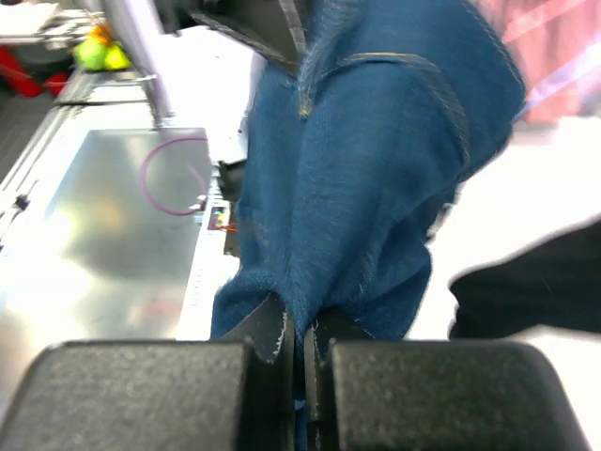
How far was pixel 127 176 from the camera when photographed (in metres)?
0.787

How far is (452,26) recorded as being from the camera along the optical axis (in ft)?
0.397

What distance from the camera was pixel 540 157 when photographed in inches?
30.98

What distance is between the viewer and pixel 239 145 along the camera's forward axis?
1.903 ft

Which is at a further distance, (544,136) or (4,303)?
(544,136)

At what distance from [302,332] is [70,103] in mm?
1109

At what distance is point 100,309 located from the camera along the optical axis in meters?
0.609

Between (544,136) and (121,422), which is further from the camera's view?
(544,136)

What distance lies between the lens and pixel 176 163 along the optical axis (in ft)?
2.634

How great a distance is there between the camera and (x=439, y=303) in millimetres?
599

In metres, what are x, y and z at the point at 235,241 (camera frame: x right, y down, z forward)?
(-0.128, 0.021, 0.682)

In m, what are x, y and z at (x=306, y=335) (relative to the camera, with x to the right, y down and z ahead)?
(0.001, 0.024, 0.084)

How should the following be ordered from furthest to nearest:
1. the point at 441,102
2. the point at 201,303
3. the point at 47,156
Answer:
the point at 47,156, the point at 201,303, the point at 441,102

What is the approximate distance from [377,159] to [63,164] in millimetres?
913

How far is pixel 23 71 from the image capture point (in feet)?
4.249

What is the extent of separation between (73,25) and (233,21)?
1.272 metres

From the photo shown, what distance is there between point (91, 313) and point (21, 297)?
0.137 meters

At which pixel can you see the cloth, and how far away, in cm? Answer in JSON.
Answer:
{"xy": [376, 160], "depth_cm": 10.6}
